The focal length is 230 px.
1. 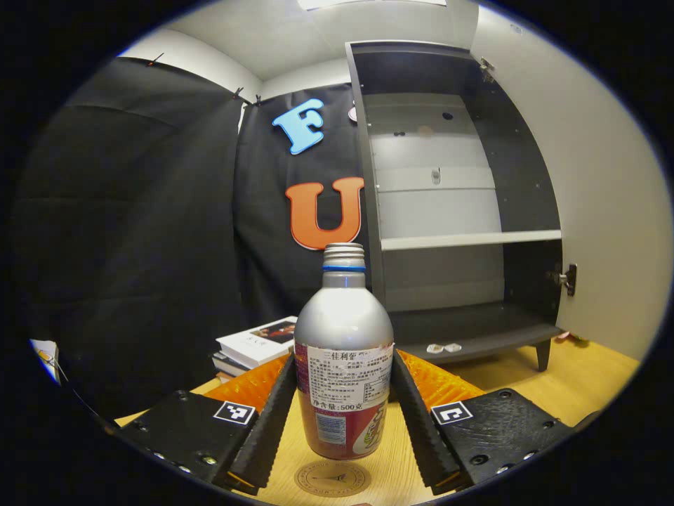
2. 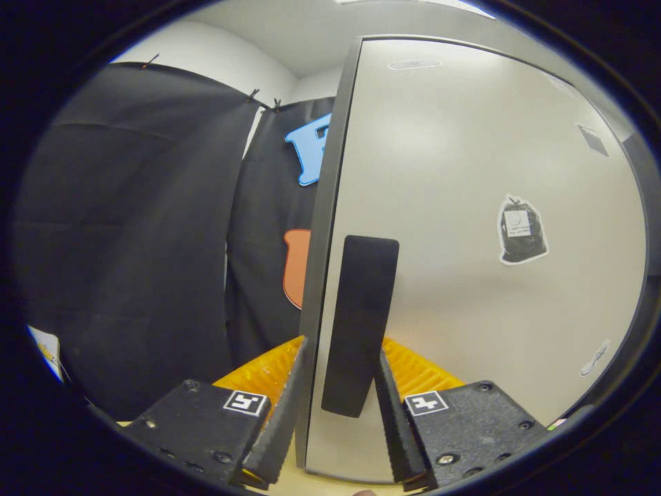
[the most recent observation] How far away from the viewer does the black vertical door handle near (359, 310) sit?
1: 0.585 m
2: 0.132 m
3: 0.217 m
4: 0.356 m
2
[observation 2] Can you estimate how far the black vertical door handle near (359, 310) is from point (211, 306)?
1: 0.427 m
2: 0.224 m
1
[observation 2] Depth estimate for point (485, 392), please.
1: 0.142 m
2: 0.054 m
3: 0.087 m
2
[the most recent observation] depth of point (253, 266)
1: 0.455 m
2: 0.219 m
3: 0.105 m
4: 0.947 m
1
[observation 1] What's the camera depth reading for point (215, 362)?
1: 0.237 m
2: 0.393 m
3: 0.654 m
2
